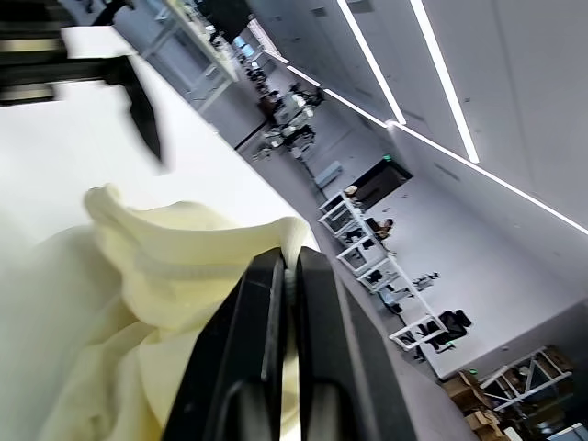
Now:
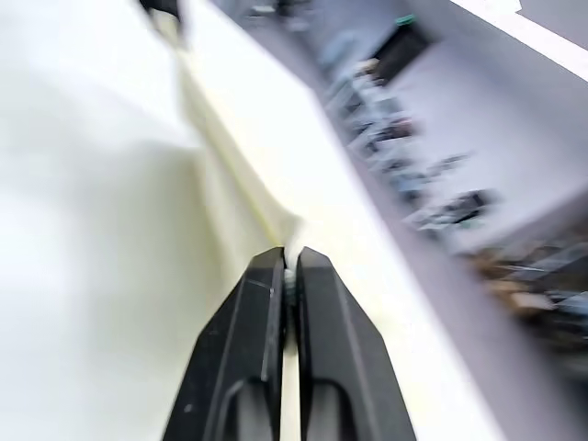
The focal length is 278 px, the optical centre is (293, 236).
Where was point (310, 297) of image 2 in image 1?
on the gripper
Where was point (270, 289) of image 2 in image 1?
on the gripper
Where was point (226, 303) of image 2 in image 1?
on the gripper
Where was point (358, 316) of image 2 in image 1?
on the gripper
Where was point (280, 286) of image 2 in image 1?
on the gripper
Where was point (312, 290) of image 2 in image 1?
on the gripper
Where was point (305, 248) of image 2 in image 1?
on the gripper
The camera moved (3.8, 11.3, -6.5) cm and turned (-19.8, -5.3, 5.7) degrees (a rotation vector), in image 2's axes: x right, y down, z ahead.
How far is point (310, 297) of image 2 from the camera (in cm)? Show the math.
Match in image 1: it moves with the camera, so can't triangulate
Estimated depth ≈ 6.6 cm
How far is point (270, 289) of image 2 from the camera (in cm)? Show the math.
Match in image 1: it moves with the camera, so can't triangulate
Estimated depth ≈ 6.9 cm
